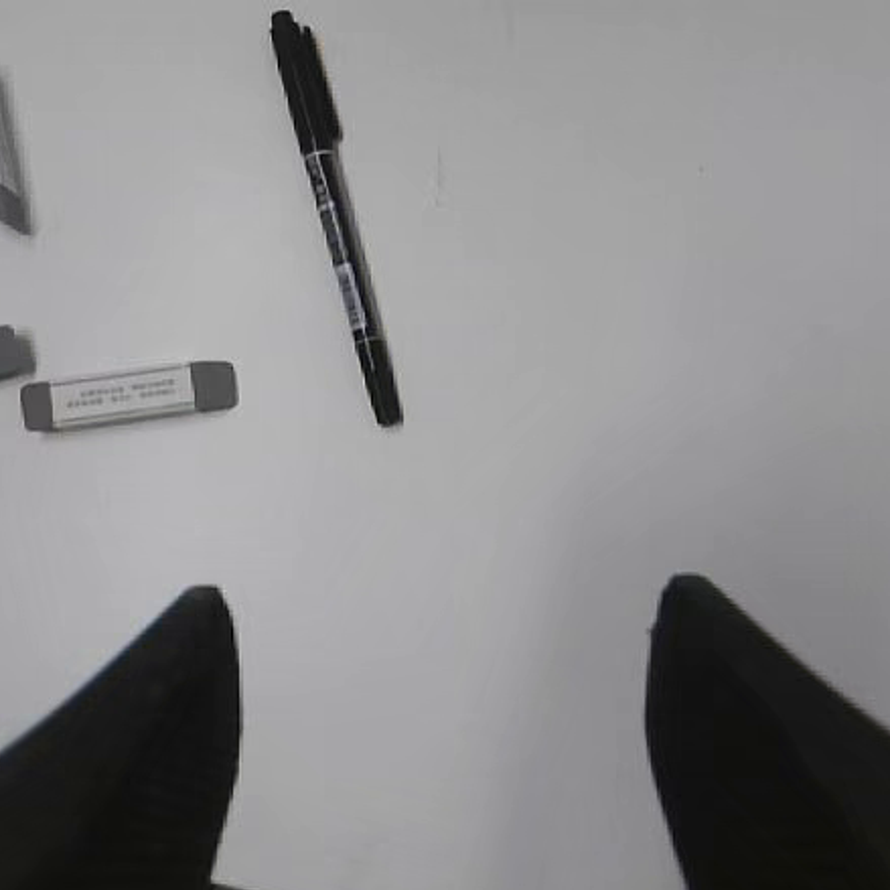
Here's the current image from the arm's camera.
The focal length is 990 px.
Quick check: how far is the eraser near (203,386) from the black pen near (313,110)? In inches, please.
~3.7 in.

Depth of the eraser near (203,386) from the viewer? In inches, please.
~12.4 in.

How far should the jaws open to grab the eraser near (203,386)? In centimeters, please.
~1.5 cm.

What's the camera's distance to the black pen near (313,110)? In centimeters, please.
~32.0 cm.

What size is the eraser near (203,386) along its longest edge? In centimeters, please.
~6.5 cm.

